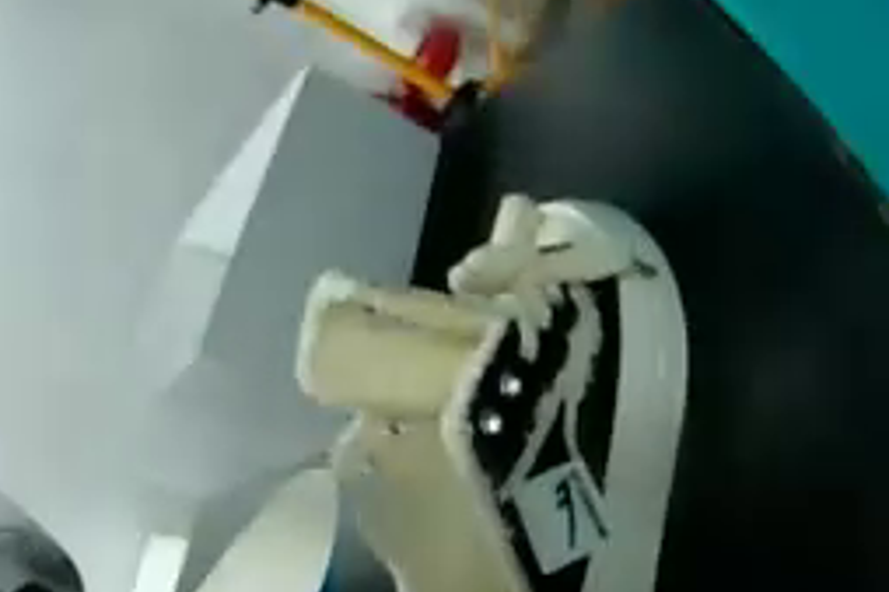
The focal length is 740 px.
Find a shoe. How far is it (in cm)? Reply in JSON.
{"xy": [505, 457], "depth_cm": 24.8}
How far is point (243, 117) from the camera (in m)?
1.962
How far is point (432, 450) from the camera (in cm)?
30.5
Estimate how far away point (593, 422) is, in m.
0.270
